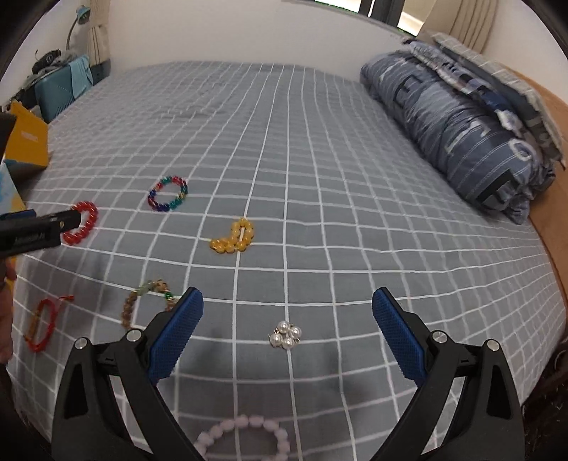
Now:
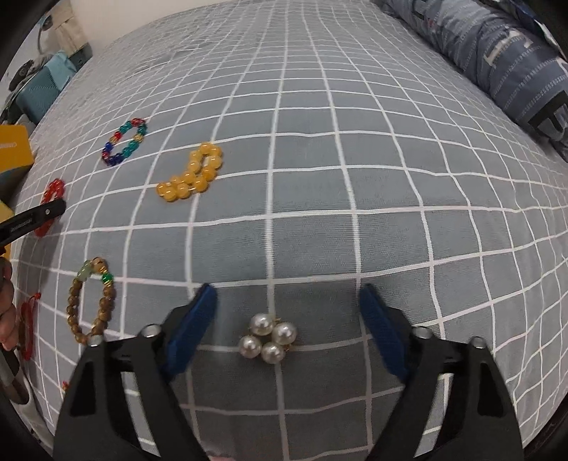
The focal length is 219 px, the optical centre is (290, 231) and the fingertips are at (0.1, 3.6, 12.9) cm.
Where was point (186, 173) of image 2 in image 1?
[232, 237]
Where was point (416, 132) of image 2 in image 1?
[373, 223]
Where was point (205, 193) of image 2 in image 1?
[244, 252]
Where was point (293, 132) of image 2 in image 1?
[296, 220]
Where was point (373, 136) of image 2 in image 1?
[344, 227]
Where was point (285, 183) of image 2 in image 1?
[293, 253]
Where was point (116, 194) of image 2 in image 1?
[171, 237]
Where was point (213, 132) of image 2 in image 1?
[244, 210]
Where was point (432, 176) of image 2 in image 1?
[378, 253]
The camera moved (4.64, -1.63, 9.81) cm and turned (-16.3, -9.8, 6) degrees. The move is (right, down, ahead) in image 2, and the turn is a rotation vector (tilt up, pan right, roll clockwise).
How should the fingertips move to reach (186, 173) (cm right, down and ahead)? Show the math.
Same point in image 1: (232, 237)
Lens distortion: too large to triangulate
Depth ≈ 13.8 cm
Right of the camera ≈ -7.3 cm
Down from the camera ≈ -4.0 cm
Offset = (right, down, depth) - fingertips = (-7.3, -4.0, 13.8) - (0.1, 3.6, 12.9) = (-7.4, -7.6, 0.9) cm
Between the fingers? no
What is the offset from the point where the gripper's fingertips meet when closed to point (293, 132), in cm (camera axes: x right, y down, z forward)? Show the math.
Same point in image 1: (296, 220)
Lens distortion: small
With the camera's turn undone = (296, 220) rotated by (16.3, 9.8, -6) degrees = (331, 151)
Shift in x = 331 - 293 = 38 px
Pixels from centre = 331 - 290 = 41 px
Depth = (focal length * move right - pixels from centre * move ahead) / shift = (219 * 4.64 - 41 * 9.81) / 38 = (1016.16 - 402.21) / 38 = 613.95 / 38 = 16.2 cm
Right of the camera ≈ 0.2 cm
Down from the camera ≈ -7.9 cm
Offset = (right, down, depth) - fingertips = (0.2, -7.9, 16.2) - (0.1, 3.6, 12.9) = (0.1, -11.5, 3.3) cm
Between the fingers? no
